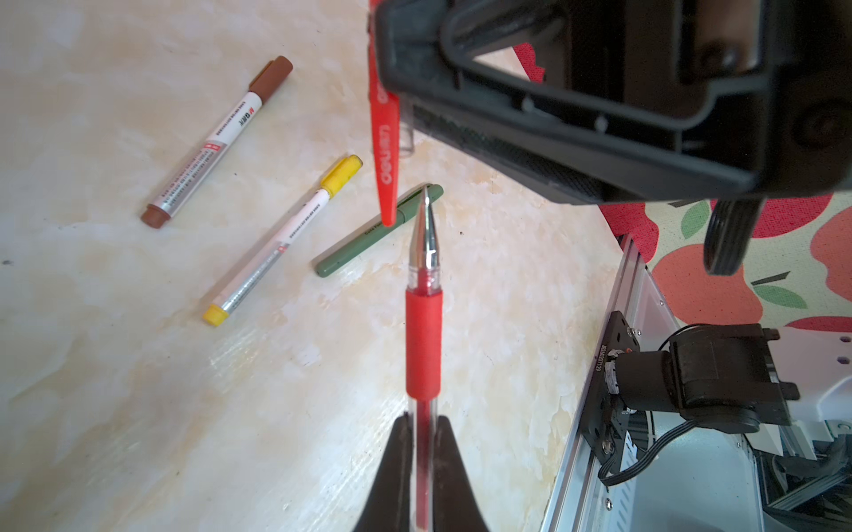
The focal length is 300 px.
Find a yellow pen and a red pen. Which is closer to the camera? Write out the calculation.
Yellow pen: at (241, 285), depth ≈ 16.4 cm
Red pen: at (424, 296), depth ≈ 8.0 cm
Compare the depths: 8.0 < 16.4
Closer to the camera: red pen
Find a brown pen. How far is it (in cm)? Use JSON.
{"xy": [170, 200], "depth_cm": 15.4}
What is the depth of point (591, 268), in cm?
44.4
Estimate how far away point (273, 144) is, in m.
0.206
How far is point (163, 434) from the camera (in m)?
0.137
